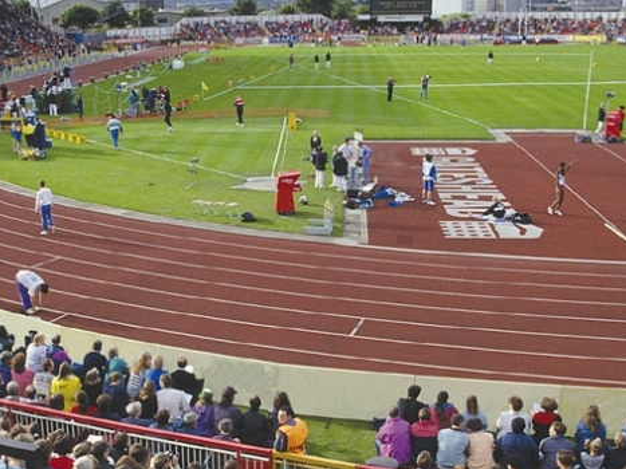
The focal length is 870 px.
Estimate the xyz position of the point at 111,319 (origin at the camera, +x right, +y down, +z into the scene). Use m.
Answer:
(-4.41, 1.86, 18.70)

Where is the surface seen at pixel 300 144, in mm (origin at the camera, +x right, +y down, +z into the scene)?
(-585, -3859, 37683)

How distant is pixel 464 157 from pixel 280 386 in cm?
2290

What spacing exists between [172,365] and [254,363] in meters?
1.46

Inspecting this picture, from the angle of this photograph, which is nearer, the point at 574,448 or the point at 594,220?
the point at 574,448

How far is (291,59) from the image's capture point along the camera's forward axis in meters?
69.8

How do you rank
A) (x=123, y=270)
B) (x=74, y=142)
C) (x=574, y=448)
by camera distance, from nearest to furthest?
1. (x=574, y=448)
2. (x=123, y=270)
3. (x=74, y=142)

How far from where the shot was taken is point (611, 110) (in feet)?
153

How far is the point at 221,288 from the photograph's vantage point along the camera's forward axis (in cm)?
2049

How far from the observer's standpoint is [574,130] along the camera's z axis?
41768mm

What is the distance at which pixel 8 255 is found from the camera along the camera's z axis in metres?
23.1

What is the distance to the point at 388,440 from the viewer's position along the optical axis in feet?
37.6

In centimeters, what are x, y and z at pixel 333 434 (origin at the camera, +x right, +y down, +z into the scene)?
(30, 315, 1366)

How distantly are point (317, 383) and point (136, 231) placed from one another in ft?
40.5

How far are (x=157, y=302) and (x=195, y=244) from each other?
4.20 meters

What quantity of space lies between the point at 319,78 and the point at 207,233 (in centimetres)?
4005

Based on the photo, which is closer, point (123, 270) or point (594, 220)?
point (123, 270)

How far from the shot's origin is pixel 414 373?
53.2 feet

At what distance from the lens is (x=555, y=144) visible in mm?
38565

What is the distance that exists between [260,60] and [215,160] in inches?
1776

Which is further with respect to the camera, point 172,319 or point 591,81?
point 591,81

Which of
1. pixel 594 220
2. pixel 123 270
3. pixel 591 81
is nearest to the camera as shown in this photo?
pixel 123 270

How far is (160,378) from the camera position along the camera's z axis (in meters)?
12.5
